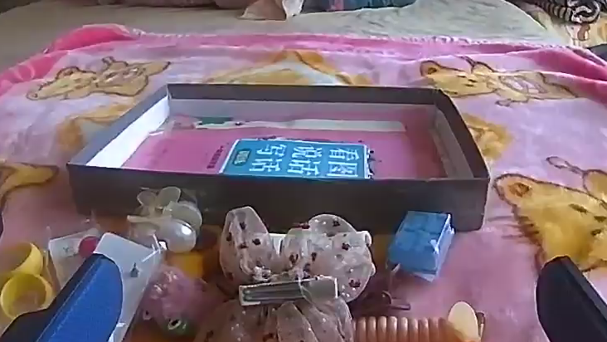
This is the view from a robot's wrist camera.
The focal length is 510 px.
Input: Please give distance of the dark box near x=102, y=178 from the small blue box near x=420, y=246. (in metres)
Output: It comes to 0.222 metres.
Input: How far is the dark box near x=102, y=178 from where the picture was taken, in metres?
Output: It's about 0.336 metres away.
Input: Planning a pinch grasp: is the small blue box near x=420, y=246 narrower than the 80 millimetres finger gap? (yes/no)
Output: Yes
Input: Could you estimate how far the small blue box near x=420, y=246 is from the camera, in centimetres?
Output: It's 29.2 centimetres away.
